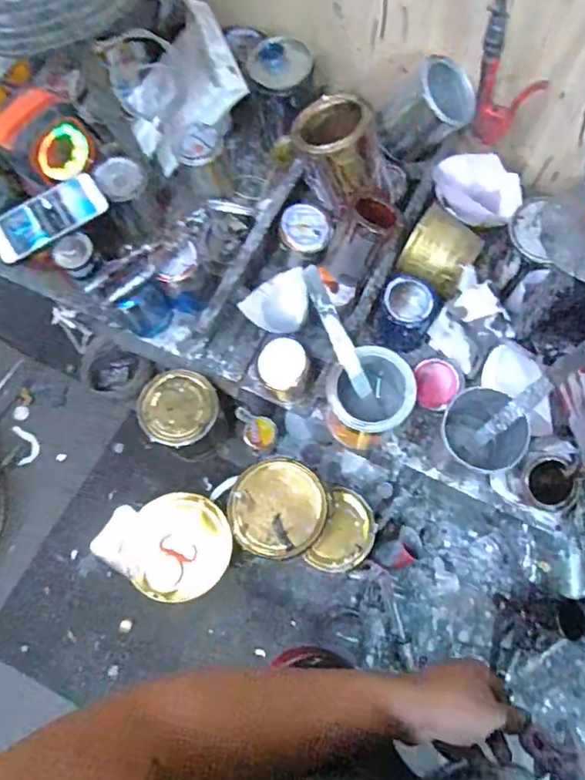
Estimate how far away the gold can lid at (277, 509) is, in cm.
91.5
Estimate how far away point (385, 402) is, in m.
0.690
